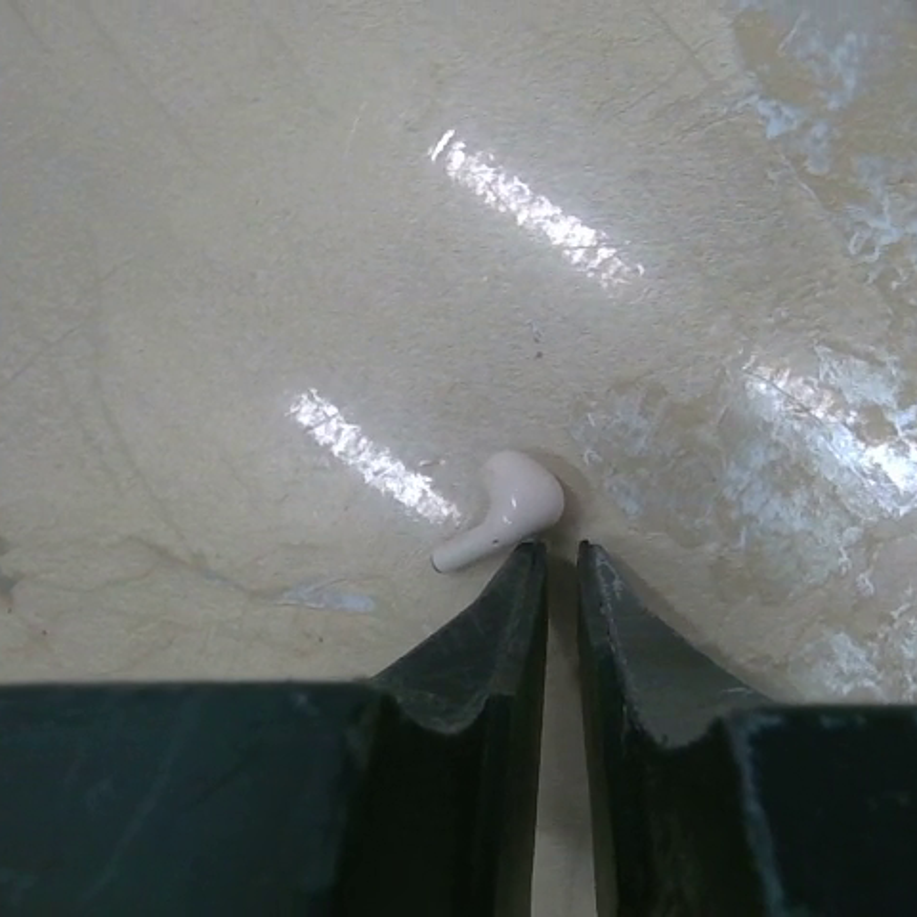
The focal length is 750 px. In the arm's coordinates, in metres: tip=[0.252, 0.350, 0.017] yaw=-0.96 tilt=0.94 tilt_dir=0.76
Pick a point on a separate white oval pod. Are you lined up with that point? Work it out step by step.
Separate white oval pod: at (524, 491)
Spot straight below the gripper: (564, 558)
Offset right in the image ≈ -0.007 m
Offset up in the image ≈ 0.014 m
Image right, in the arm's axes = (cos(yaw), sin(yaw)) = (cos(-0.96), sin(-0.96)) = (0.574, -0.819)
Image up, in the arm's axes = (-sin(yaw), cos(yaw)) = (0.819, 0.574)
Move = offset right × image right + offset up × image up = -0.007 × (0.574, -0.819) + 0.014 × (0.819, 0.574) = (0.007, 0.014) m
New position = tip + move = (0.252, 0.350) + (0.007, 0.014) = (0.259, 0.364) m
Length of the move = √(0.007² + 0.014²) = 0.016 m
Lined up (within 0.02 m)? 0.016 < 0.02, so yes
